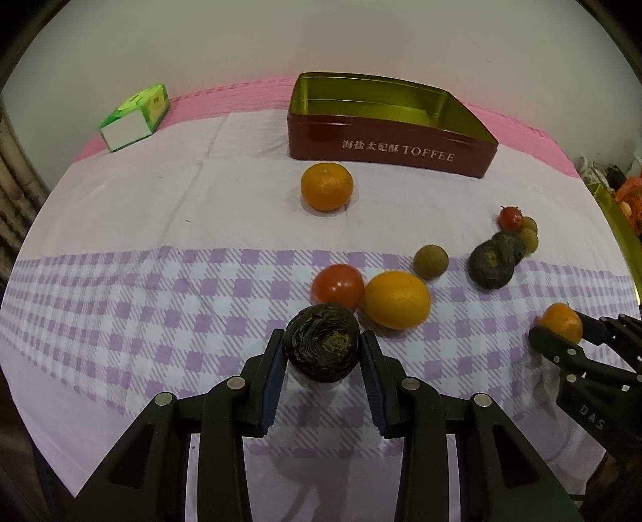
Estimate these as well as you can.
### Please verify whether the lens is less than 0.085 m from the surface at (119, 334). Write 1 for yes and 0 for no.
0

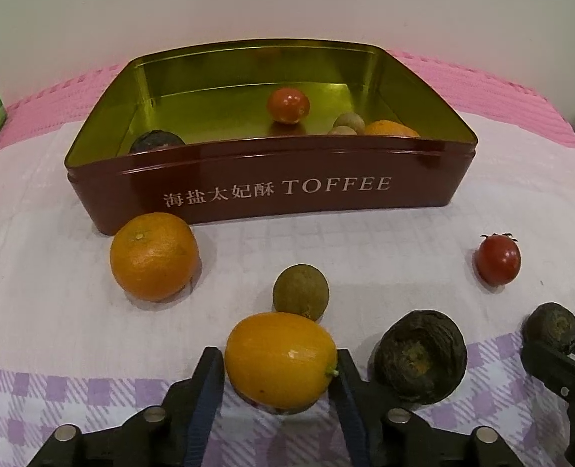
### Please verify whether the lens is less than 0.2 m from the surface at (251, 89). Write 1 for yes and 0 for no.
0

